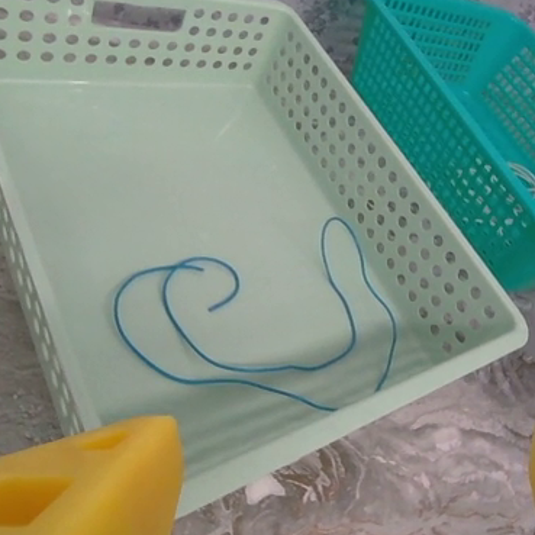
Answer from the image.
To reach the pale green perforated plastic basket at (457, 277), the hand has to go right.
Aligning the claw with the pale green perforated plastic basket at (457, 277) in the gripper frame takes 6.9 centimeters right and 11.8 centimeters down.
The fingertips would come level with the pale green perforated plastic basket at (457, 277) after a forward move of 26.2 centimeters.
